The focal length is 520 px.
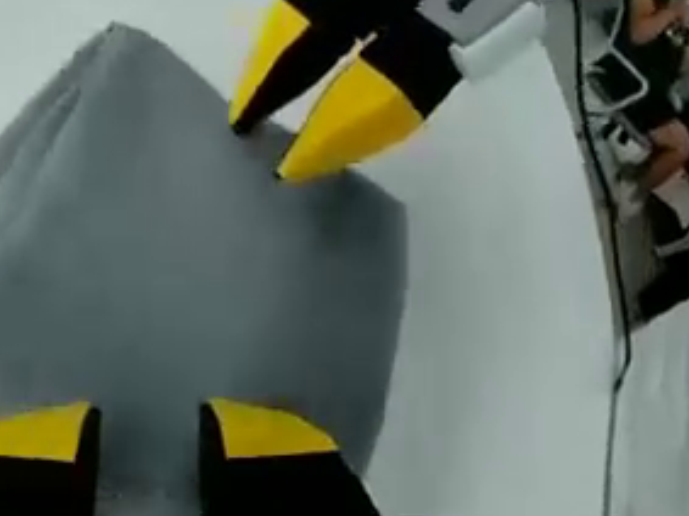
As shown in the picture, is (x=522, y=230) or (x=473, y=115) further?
(x=473, y=115)

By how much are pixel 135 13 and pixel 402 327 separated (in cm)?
24.6

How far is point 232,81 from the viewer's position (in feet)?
0.932

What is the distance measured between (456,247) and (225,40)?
194 millimetres

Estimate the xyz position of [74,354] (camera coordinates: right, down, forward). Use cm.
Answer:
(-8.0, 3.2, 14.1)

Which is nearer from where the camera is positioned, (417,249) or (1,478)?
(1,478)

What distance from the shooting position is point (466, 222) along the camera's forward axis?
31.8cm

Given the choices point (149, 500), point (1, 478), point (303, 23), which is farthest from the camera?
point (303, 23)

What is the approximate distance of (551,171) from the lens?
16.72 inches

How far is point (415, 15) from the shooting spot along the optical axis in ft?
0.477

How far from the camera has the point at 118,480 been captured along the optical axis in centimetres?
11.8

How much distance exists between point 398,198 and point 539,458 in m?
0.170

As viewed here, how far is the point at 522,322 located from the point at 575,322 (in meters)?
0.062

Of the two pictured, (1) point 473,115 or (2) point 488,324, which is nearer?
(2) point 488,324

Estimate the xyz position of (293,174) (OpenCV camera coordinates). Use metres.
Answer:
(-0.016, -0.027, 0.163)

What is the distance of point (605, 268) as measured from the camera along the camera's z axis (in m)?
0.389

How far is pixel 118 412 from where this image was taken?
13.1cm

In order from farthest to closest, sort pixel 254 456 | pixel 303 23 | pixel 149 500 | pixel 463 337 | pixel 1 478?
1. pixel 463 337
2. pixel 303 23
3. pixel 149 500
4. pixel 254 456
5. pixel 1 478

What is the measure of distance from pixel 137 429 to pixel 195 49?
23.7cm

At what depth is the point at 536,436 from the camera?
0.260 metres

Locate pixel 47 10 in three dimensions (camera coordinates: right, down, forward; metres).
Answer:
(-0.172, -0.148, 0.244)

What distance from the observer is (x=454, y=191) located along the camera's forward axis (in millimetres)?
330

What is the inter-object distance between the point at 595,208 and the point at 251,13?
1.135ft
